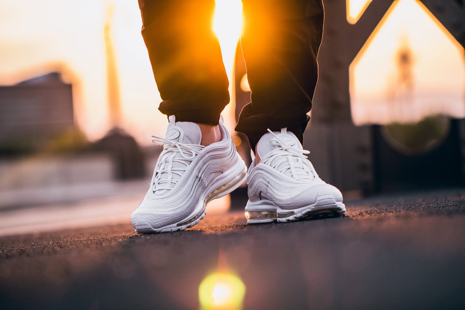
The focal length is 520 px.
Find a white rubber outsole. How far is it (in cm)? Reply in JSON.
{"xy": [202, 202], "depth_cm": 99.5}
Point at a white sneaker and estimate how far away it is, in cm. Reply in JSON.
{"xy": [187, 178], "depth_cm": 97.3}
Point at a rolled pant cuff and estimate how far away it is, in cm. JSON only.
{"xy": [198, 114], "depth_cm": 102.9}
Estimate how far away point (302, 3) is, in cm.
96.9
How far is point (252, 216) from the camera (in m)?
1.02
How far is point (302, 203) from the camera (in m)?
0.90
